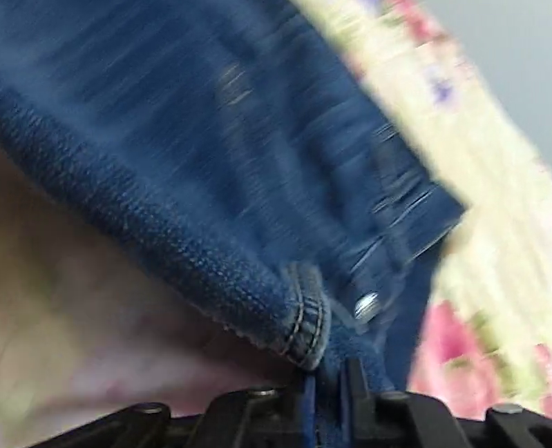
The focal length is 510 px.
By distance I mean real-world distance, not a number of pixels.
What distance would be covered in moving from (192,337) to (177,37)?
0.180m

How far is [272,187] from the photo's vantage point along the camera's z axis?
0.315 m

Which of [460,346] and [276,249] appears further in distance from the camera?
[460,346]

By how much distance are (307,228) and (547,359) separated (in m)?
0.368

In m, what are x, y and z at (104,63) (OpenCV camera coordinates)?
(-0.097, -0.089, 0.270)

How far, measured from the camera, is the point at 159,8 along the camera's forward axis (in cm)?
30.1

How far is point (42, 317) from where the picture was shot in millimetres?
192

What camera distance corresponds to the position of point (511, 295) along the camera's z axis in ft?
1.739

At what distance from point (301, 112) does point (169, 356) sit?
0.726 feet

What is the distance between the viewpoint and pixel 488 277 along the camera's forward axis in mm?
514

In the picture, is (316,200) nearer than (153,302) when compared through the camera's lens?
No

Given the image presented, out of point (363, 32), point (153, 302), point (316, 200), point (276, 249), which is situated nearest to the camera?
point (153, 302)

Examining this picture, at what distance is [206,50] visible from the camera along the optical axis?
0.314 meters

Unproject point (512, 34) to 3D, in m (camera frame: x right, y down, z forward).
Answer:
(0.897, -0.751, 1.776)

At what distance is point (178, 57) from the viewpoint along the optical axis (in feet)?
0.973

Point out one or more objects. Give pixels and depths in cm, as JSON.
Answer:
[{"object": "pants", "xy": [132, 46], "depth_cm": 28.3}, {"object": "metal button", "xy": [368, 303], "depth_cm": 34.1}]

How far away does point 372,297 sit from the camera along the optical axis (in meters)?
0.345

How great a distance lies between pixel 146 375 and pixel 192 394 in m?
0.024
